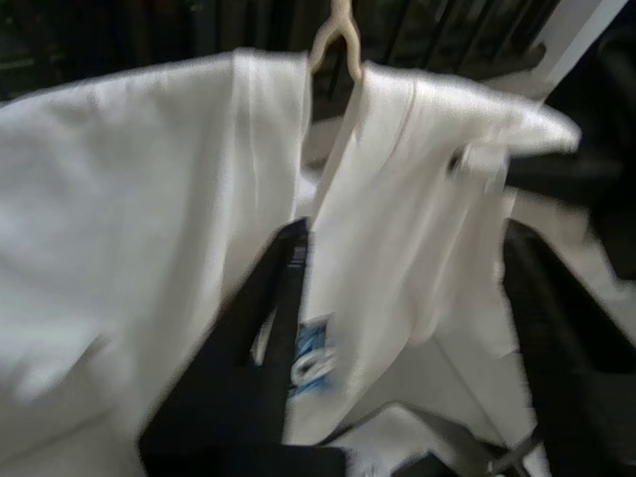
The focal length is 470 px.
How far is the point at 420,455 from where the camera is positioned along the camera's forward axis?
72.7cm

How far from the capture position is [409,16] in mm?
956

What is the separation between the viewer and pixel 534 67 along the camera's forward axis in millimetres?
1341

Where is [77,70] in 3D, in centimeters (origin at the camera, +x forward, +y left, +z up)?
(73.8, 35.8, 25.2)

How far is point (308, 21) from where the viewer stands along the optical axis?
2.741ft

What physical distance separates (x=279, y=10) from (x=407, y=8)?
11.05 inches

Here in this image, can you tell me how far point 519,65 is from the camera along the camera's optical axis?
1.30 meters

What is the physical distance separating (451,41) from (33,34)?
0.85 meters

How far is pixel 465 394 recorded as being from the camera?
1064 millimetres

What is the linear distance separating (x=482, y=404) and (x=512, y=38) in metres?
0.97

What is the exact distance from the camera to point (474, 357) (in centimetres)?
111.8

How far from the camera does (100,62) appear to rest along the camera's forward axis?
74.9cm

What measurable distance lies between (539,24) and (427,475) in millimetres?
1195

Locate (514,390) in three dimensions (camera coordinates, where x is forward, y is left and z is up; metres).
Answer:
(1.090, -0.487, -0.376)

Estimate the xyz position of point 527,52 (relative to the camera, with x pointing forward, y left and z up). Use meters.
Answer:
(1.298, -0.609, 0.542)

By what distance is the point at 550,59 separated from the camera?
51.77 inches
